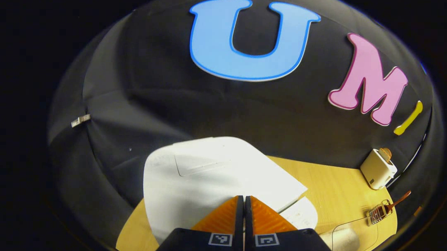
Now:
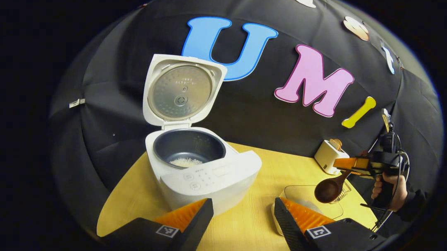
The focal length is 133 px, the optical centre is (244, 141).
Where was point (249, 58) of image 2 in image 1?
[291, 47]
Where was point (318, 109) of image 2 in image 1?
[376, 117]
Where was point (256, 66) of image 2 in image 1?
[302, 58]
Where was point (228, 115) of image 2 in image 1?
[267, 126]
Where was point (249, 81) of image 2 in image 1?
[291, 81]
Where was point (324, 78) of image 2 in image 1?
[384, 77]
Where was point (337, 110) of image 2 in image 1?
[394, 117]
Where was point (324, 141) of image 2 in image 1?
[373, 150]
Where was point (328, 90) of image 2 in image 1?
[388, 93]
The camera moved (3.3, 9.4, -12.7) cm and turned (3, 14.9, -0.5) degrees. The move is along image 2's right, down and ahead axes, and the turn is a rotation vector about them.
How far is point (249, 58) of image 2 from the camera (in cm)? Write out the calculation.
Same point in image 1: (291, 47)
Lens distortion: too large to triangulate
Depth by eye: about 38.3 cm
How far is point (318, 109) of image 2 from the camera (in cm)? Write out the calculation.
Same point in image 1: (376, 117)
Lens distortion: too large to triangulate
Depth by eye: about 54.1 cm
